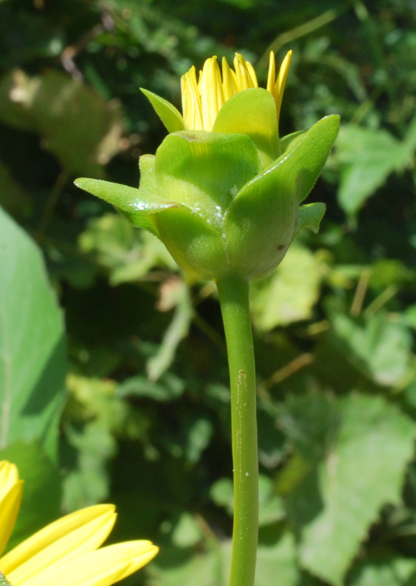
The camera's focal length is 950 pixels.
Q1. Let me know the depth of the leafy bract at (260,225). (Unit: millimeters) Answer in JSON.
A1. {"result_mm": 138}

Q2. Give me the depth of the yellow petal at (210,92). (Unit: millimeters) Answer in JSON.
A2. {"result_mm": 141}

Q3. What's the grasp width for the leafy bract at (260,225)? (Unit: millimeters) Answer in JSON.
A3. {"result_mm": 10}

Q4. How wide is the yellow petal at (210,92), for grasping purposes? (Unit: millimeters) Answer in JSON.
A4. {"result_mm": 3}

